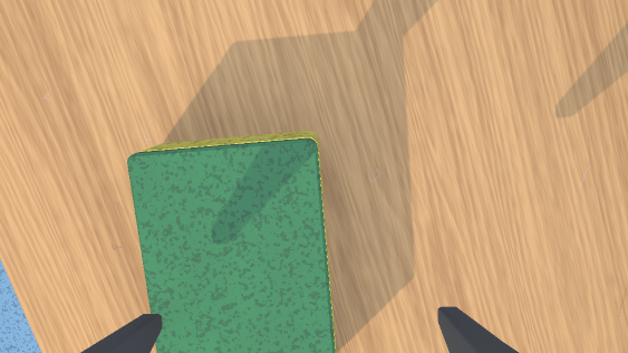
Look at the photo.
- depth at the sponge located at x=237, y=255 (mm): 184
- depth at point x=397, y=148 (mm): 212
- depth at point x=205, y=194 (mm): 180
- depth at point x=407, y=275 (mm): 223
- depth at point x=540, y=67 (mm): 205
